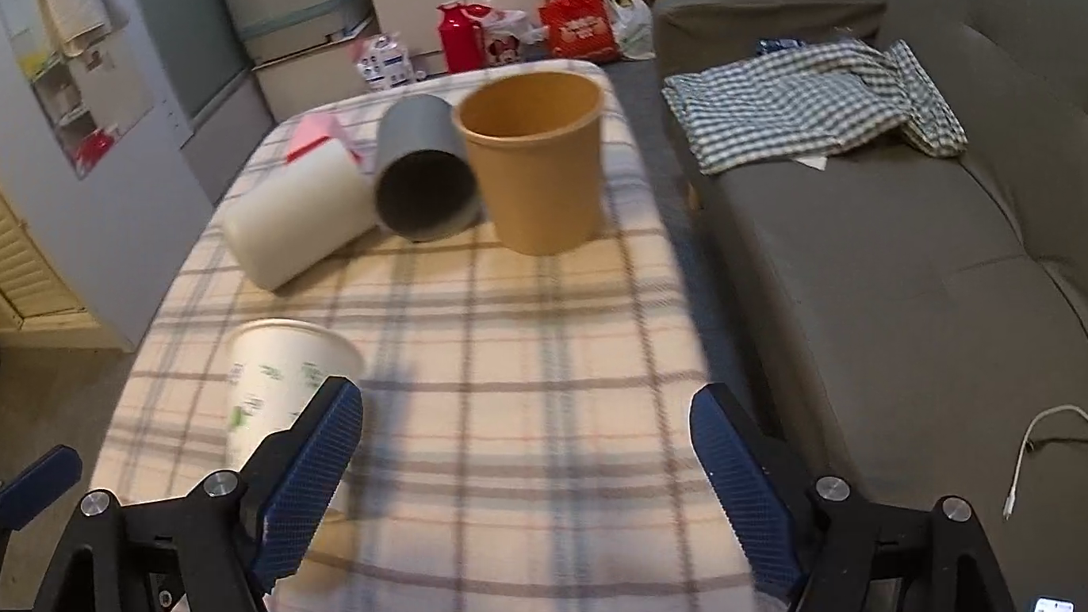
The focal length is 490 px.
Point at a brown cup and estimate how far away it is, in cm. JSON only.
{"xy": [552, 170], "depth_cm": 25.4}
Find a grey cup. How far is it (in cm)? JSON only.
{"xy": [424, 181], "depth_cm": 35.0}
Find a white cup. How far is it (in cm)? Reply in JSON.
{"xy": [279, 359], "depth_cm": 19.1}
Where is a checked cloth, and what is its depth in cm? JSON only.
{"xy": [825, 98], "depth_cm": 66.7}
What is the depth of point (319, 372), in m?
0.199
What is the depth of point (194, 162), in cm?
137.5
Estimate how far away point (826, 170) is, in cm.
61.7
